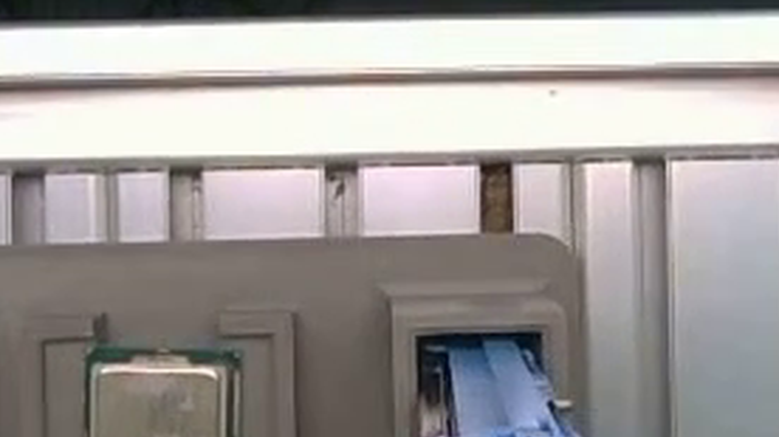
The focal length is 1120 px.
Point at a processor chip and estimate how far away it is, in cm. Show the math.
Position in the image: (162, 407)
Edge pixels: (88, 425), (235, 428)
Apparent size = √((235 - 88)² + (428 - 425)²) = 147 px
Actual size ≈ 3.5 cm
Distance = focal length × actual size / apparent size = 1120 × 3.5 / 147 = 26.7 cm
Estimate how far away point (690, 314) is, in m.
0.290
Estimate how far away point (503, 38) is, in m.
0.288
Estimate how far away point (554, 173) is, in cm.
28.8
